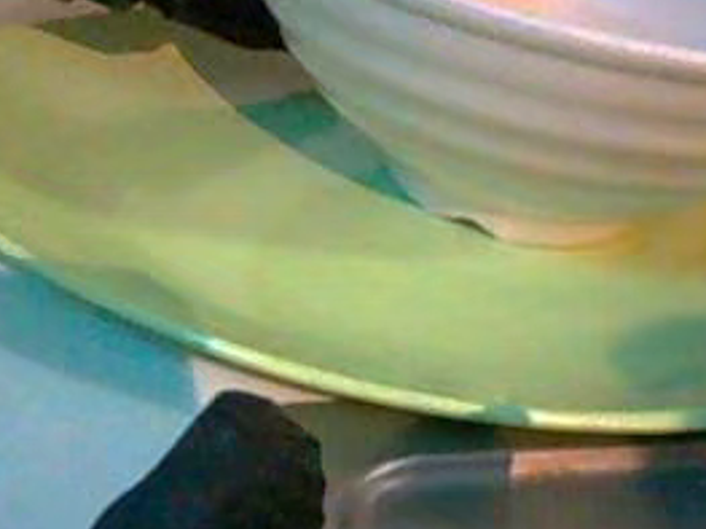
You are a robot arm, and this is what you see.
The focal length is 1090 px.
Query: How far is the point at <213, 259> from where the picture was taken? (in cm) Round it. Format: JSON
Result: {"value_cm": 23}
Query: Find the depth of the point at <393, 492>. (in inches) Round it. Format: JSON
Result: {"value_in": 7}
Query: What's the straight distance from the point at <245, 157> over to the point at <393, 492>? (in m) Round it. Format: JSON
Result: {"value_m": 0.12}
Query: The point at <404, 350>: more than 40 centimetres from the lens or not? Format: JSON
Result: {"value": false}
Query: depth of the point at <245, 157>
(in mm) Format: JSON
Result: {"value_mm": 275}
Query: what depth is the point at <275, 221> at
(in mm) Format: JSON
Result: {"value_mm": 250}
